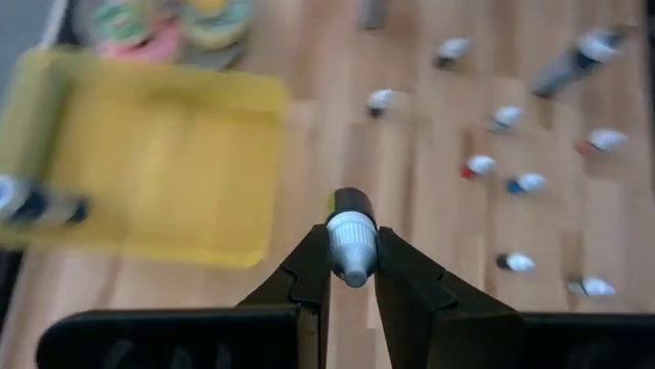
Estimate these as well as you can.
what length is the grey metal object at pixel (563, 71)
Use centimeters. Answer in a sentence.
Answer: It measures roughly 6.0 centimeters.
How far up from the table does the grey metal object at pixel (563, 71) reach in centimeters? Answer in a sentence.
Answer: Its top is 6.3 centimeters up.
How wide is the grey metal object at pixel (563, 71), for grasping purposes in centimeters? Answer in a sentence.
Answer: I'd estimate 3.2 centimeters.
